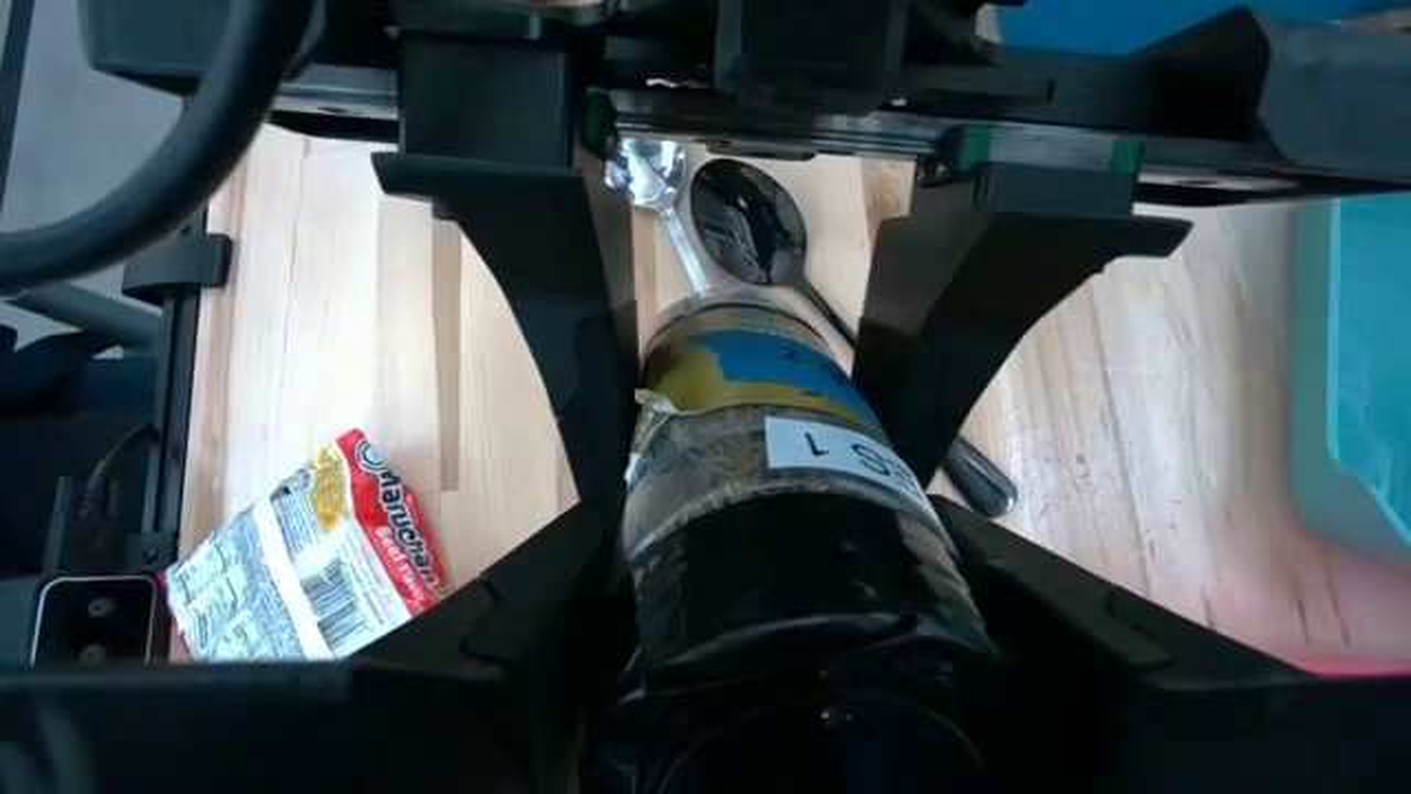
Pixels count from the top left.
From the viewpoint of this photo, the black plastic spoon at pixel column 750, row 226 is 275 millimeters away.
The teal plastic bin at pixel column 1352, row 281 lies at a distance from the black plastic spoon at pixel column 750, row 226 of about 206 millimeters.
